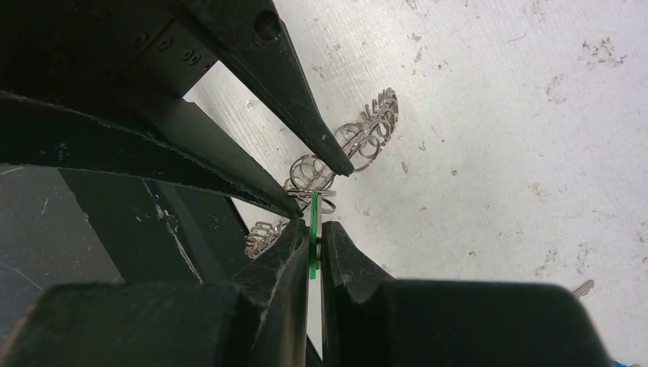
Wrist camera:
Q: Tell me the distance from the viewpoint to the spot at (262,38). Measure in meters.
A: 0.093 m
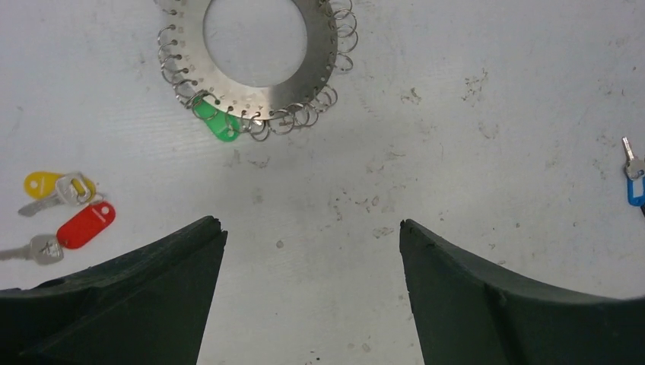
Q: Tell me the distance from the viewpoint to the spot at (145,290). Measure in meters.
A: 0.085 m
